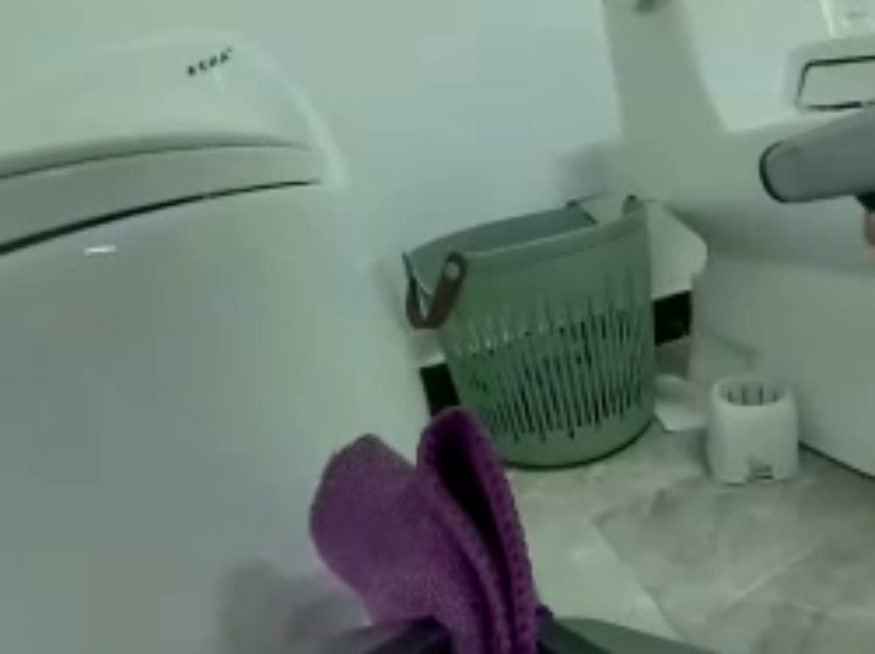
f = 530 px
**Question:** need width of the basket located at (540, 313)
Report lengths in centimetres.
**Answer:** The basket located at (540, 313) measures 27.9 cm across.

**Question:** Which is farther from the spot the photo was taken from, the purple cloth or the basket located at (540, 313)?
**Answer:** Comparing the purple cloth with the basket located at (540, 313), the object at greater depth is the basket.

